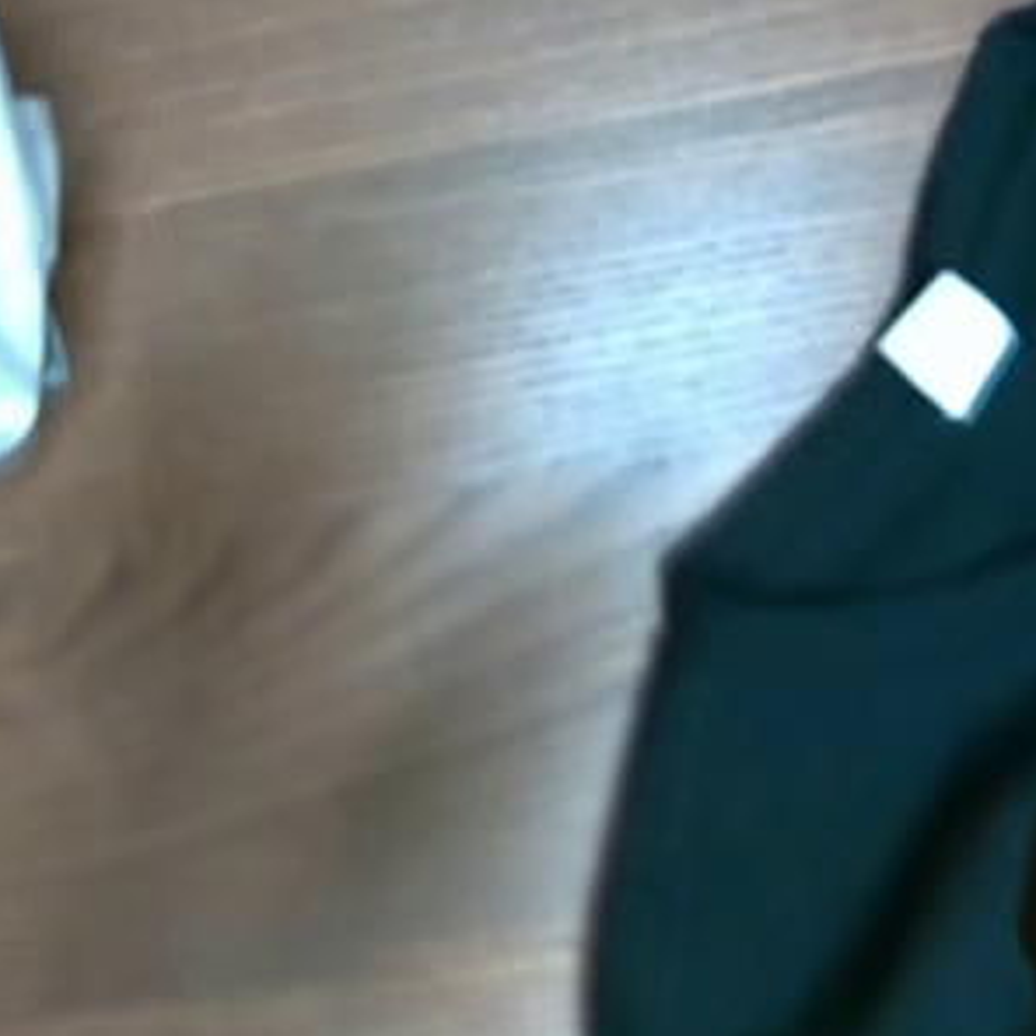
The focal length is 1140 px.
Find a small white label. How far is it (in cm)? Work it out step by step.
Pixel: (950, 341)
Edges: (911, 305), (996, 383)
Size in the image = √((996 - 911)² + (383 - 305)²) = 115 px
Actual size ≈ 3.1 cm
Depth = focal length · actual size / size in the image = 1140 · 3.1 / 115 = 30.7 cm
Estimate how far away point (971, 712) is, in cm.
30.8
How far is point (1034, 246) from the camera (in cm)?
30.9
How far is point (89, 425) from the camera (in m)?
0.308
